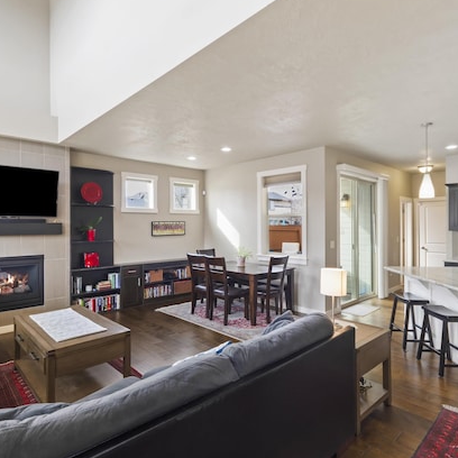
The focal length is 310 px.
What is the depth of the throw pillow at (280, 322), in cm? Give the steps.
Edges: (261, 334), (295, 318)
Real size ≈ 24.2 cm
Apparent size = sqrt((295 - 261)^2 + (334 - 318)^2) = 38 px
Depth = focal length * real size / apparent size = 310 * 24.2 / 38 = 197.4 cm
